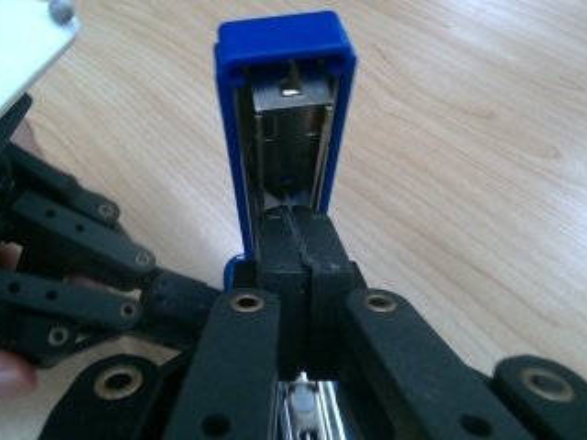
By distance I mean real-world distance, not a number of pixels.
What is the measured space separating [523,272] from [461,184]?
0.06 metres

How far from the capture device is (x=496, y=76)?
0.907 ft

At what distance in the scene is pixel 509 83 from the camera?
273 mm

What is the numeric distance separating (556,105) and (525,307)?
0.15 m

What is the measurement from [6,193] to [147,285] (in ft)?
0.18

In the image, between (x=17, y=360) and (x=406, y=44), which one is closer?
(x=17, y=360)

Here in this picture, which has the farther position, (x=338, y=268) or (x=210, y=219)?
(x=210, y=219)

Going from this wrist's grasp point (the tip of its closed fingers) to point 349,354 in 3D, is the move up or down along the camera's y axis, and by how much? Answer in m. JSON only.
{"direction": "down", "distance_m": 0.018}

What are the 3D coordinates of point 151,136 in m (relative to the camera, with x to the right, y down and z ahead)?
(-0.087, -0.051, 0.238)

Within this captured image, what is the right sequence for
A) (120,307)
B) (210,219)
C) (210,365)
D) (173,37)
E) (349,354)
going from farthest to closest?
(173,37) > (210,219) > (120,307) > (349,354) > (210,365)

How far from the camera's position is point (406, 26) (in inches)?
12.01

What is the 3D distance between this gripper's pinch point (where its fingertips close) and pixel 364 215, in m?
0.11

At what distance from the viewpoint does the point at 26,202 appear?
12.1 centimetres

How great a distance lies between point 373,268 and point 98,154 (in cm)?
17.0

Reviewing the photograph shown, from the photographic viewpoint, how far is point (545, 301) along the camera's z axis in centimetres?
19.1

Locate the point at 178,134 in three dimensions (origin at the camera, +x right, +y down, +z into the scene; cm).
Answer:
(-7.1, -5.2, 23.9)

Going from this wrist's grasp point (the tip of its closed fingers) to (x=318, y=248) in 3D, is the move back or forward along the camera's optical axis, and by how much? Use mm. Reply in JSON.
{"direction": "back", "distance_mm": 28}

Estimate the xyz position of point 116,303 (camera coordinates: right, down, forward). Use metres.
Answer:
(-0.057, 0.027, 0.123)

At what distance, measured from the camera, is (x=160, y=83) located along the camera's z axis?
0.865 ft

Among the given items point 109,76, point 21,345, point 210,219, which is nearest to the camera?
point 21,345

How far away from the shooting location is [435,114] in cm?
25.5

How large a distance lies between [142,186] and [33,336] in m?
0.12

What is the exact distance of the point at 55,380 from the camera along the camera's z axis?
6.37 inches

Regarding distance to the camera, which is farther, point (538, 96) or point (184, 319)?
point (538, 96)

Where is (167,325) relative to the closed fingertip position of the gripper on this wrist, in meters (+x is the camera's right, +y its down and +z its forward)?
(-0.043, 0.031, 0.024)

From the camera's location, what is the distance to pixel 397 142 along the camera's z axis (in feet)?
0.79
